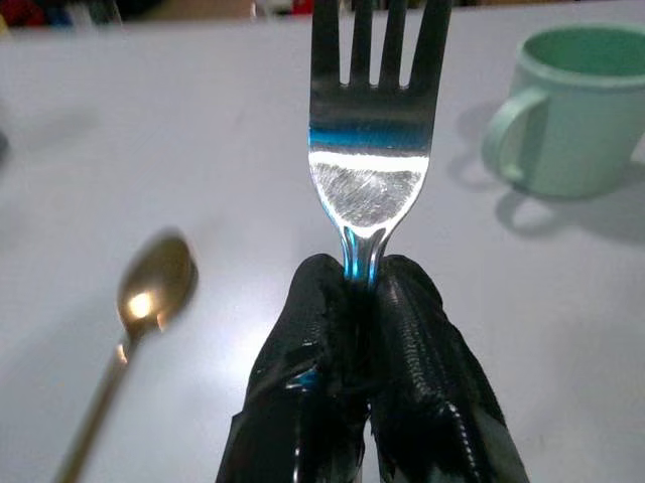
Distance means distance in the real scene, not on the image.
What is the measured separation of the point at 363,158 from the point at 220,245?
6.63 inches

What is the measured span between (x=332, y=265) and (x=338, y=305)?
0.018m

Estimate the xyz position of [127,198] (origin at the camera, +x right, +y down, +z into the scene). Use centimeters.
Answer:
(-14.6, -2.8, 30.1)

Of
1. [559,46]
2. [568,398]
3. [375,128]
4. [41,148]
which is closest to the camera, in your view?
[375,128]

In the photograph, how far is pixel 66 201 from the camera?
0.307 metres

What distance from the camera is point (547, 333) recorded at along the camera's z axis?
191 millimetres

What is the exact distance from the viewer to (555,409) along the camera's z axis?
168mm

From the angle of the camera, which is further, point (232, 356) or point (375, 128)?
point (232, 356)

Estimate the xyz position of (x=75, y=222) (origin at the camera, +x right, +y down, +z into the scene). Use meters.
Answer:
(-0.177, -0.010, 0.287)

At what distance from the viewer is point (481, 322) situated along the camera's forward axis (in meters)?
0.199

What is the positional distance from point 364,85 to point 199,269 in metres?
0.170

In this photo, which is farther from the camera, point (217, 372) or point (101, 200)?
point (101, 200)

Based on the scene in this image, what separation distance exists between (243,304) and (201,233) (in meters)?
0.068

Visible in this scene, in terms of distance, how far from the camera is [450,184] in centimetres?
27.3

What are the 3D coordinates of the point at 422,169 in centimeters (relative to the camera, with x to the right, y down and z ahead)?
(2.6, -1.7, 10.3)

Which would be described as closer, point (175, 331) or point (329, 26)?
point (329, 26)

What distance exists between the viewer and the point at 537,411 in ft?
0.550

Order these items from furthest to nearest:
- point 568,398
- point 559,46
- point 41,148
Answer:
1. point 41,148
2. point 559,46
3. point 568,398

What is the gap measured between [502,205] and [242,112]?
0.246 m

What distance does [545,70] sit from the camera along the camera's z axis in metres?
0.209

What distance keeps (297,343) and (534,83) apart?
0.700 feet

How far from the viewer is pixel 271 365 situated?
65 mm

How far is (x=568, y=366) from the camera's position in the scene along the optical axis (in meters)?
0.179
